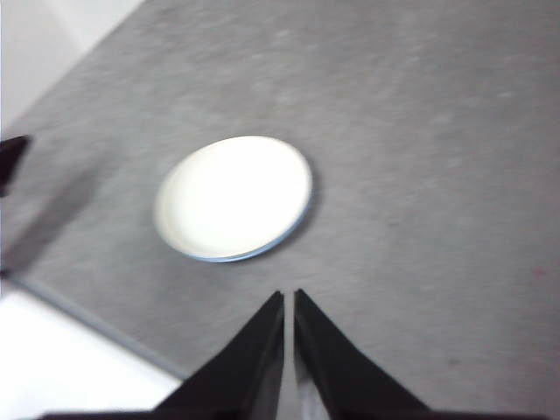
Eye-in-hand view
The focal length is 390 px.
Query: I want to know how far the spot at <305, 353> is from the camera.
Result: 9.6 centimeters
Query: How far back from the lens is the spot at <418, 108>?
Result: 57.2 centimeters
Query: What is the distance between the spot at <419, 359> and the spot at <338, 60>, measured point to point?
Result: 48.6 centimeters
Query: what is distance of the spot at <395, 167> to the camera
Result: 52.5 centimeters
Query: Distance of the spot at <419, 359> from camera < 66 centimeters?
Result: yes
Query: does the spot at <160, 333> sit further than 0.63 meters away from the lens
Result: no
